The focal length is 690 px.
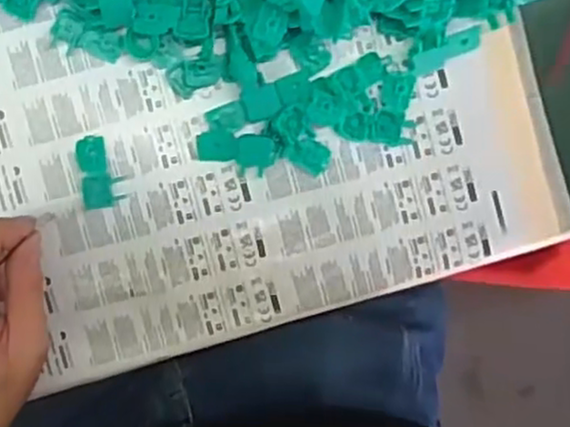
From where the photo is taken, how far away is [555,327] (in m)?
1.257

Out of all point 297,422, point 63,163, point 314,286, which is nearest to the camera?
point 63,163

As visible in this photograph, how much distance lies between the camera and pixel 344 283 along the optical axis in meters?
0.444

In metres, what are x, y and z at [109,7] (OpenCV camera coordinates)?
(-0.096, -0.114, 0.369)

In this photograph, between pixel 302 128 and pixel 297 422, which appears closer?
pixel 302 128

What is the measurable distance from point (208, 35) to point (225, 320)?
17.1 centimetres

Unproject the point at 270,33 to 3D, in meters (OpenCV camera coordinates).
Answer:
(-0.009, -0.099, 0.386)

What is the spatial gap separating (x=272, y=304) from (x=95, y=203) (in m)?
0.124

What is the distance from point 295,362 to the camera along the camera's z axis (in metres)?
0.529

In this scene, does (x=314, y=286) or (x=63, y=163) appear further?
(x=314, y=286)

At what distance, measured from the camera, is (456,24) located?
1.435ft

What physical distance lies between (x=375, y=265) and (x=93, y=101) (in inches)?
7.75

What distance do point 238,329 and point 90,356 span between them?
9.2 cm

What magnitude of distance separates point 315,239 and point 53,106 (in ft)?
0.583

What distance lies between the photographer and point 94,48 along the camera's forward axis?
1.299 feet

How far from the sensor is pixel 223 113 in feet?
1.359

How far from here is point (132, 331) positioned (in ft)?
1.376

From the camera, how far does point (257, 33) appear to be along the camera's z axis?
15.11 inches

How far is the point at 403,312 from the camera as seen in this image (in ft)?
1.826

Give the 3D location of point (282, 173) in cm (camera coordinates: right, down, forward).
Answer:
(-0.4, -2.4, 43.0)

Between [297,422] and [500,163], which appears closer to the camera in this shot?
[500,163]

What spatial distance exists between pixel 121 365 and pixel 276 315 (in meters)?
0.100

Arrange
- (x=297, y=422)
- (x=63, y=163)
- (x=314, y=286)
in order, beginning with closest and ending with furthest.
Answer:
(x=63, y=163)
(x=314, y=286)
(x=297, y=422)
